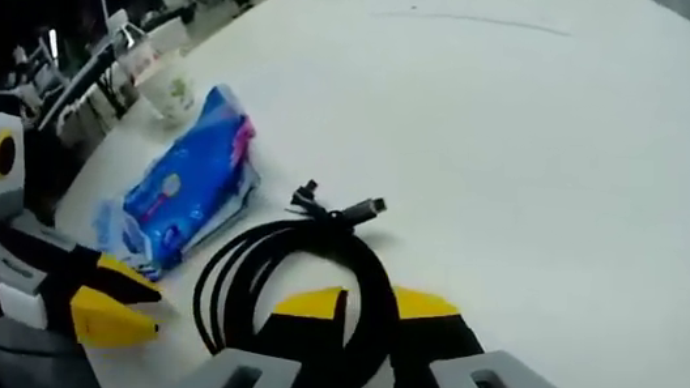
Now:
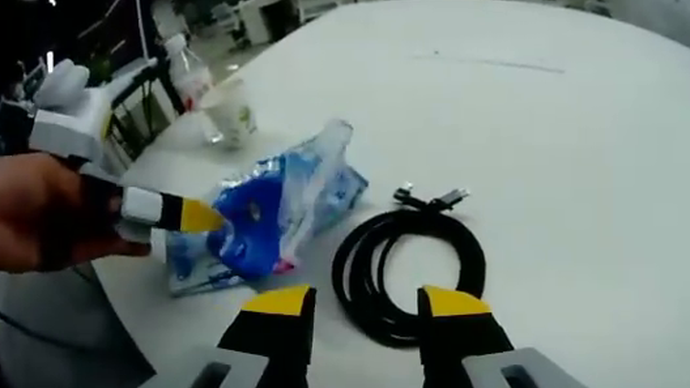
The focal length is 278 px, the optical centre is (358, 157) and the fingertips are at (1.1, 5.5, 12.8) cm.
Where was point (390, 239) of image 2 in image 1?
[273, 259]
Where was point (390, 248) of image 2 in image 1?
[273, 269]
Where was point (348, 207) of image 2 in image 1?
[240, 206]
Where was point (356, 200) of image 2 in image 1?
[249, 199]
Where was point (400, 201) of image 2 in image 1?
[298, 207]
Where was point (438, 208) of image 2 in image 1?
[343, 222]
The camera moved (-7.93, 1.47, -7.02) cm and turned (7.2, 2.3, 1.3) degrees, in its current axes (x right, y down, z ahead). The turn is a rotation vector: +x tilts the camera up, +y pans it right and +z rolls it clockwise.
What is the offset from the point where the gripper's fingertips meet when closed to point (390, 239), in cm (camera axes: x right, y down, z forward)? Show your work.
In image 1: (273, 259)
Lens distortion: small
Corrected for the turn = (273, 259) rotated by (-7.2, -2.3, -1.3) degrees = (258, 305)
Parallax in x = 258 - 390 = -132 px
Pixels from centre = 258 - 358 = -100 px
Depth = (focal length × move right - pixels from centre × move ahead) / parallax = (278 × (-7.93) - (-100) × (-7.02)) / (-132) = (-2204.54 - 702) / (-132) = -2906.54 / (-132) = 22.0 cm
Right of the camera ≈ 2.6 cm
Down from the camera ≈ 6.8 cm
Offset = (right, down, depth) - fingertips = (2.6, 6.8, 22.0) - (1.1, 5.5, 12.8) = (1.5, 1.3, 9.2) cm
Between the fingers? no
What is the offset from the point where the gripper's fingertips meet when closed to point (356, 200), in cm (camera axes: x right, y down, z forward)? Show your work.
In image 1: (249, 199)
Lens distortion: small
Corrected for the turn = (249, 199) rotated by (-7.2, -2.3, -1.3) degrees = (234, 239)
Parallax in x = 234 - 356 = -122 px
Pixels from centre = 234 - 358 = -124 px
Depth = (focal length × move right - pixels from centre × move ahead) / parallax = (278 × (-7.93) - (-124) × (-7.02)) / (-122) = (-2204.54 - 870.48) / (-122) = -3075.02 / (-122) = 25.2 cm
Right of the camera = (x - centre x) × depth / focal length = (356 - 358) × 25.2 / 278 = -0.2 cm
Down from the camera = (y - centre y) × depth / focal length = (200 - 157) × 25.2 / 278 = 3.9 cm
Offset = (right, down, depth) - fingertips = (-0.2, 3.9, 25.2) - (1.1, 5.5, 12.8) = (-1.3, -1.6, 12.4) cm
Between the fingers? no
